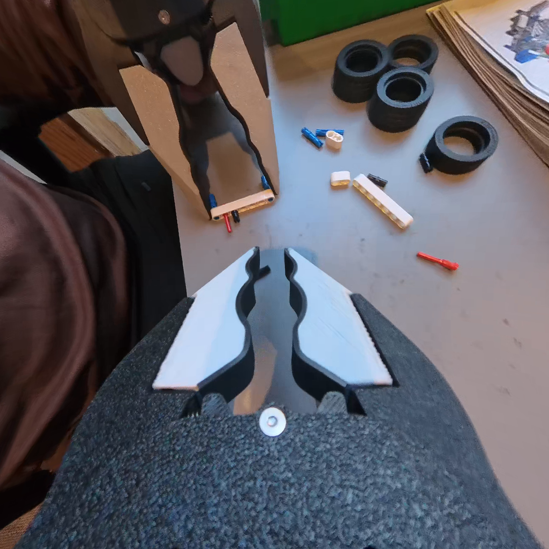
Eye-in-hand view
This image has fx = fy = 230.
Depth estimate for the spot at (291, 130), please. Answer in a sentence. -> The distance from the camera to the spot at (291, 130) is 21.1 cm.
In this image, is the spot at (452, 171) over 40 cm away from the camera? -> Nope.
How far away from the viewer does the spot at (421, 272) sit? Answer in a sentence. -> The image puts the spot at (421, 272) at a depth of 16.4 cm.
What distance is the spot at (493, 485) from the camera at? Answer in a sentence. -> The spot at (493, 485) has a depth from the camera of 4.7 cm.
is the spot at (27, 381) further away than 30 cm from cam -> Nope.
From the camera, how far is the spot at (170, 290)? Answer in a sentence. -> In this image, the depth of the spot at (170, 290) is roughly 28.9 cm.
